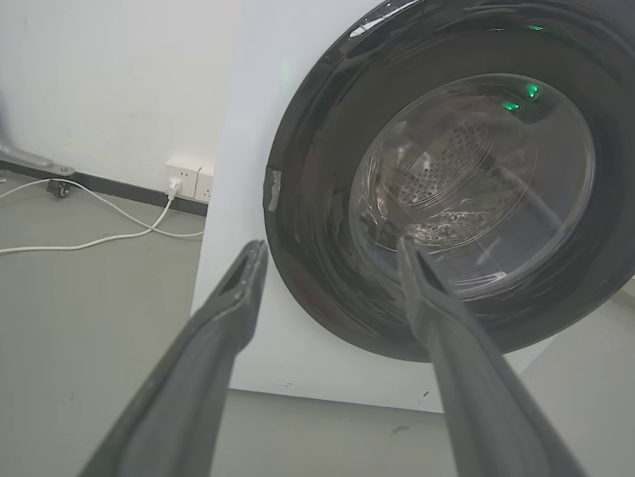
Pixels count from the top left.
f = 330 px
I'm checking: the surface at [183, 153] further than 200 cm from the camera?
no

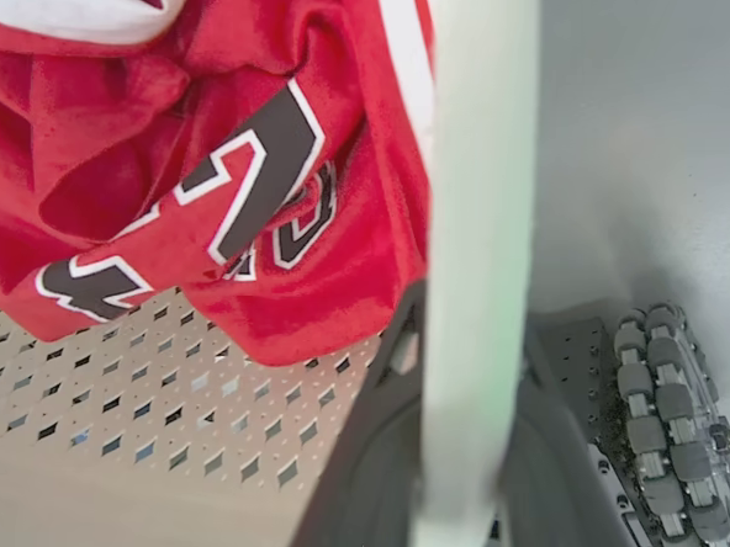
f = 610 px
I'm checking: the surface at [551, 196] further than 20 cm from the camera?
yes

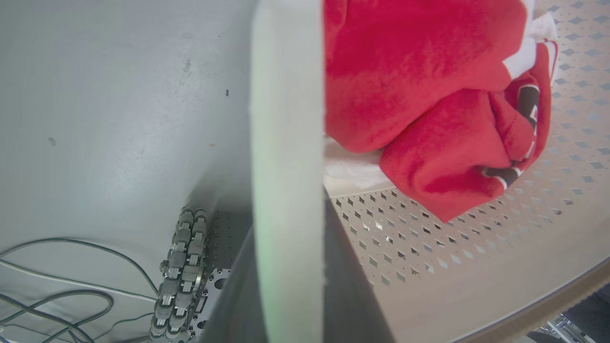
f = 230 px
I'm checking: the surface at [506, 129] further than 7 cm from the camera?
yes

